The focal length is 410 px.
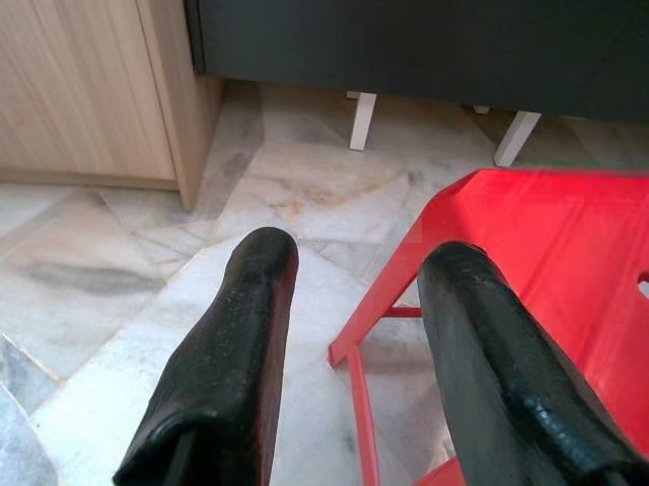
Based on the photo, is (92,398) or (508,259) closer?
(508,259)

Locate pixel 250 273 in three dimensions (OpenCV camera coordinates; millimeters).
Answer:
(-16, 6, 82)

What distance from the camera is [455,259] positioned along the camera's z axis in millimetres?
91

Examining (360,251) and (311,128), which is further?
(311,128)

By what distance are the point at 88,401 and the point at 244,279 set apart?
677mm

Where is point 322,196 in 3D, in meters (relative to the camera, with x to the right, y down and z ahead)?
(-0.015, -0.104, 0.947)

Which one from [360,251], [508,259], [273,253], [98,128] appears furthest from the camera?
[360,251]

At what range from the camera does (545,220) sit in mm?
333

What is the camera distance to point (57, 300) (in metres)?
0.70

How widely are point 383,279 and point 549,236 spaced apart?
0.21 m

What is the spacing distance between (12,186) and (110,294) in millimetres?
362

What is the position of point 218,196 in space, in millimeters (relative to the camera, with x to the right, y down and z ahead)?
(-244, -100, 902)

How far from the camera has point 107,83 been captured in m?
0.63

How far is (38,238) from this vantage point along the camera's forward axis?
0.78 metres

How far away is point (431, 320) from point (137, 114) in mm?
715

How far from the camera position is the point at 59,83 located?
63.3 cm

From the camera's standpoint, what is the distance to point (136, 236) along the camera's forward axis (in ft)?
2.65

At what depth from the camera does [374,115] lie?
1185 millimetres

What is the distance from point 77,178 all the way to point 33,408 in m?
0.43

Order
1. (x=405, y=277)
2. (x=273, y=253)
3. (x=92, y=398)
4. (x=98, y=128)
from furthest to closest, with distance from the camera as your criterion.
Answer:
(x=98, y=128) > (x=92, y=398) > (x=405, y=277) > (x=273, y=253)

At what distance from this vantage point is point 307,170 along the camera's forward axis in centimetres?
99.8

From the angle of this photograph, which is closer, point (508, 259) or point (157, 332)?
point (508, 259)

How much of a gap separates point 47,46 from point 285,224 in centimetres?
49.6
